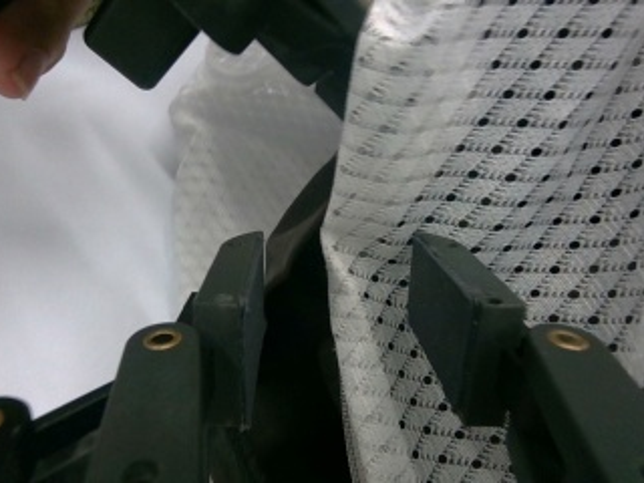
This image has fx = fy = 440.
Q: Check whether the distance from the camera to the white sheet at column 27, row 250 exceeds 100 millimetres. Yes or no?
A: Yes
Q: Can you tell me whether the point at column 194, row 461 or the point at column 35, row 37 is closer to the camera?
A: The point at column 194, row 461
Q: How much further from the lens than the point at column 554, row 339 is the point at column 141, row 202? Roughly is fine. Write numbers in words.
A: One hundred eleven millimetres
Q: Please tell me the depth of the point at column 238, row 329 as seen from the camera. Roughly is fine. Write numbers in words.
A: Seventy-one millimetres
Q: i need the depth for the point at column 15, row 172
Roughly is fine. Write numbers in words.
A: One hundred seventy-six millimetres
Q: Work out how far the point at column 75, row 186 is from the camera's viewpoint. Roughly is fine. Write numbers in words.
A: One hundred seventy-seven millimetres
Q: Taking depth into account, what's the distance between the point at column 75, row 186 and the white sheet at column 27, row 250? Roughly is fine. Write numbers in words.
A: Thirty-three millimetres
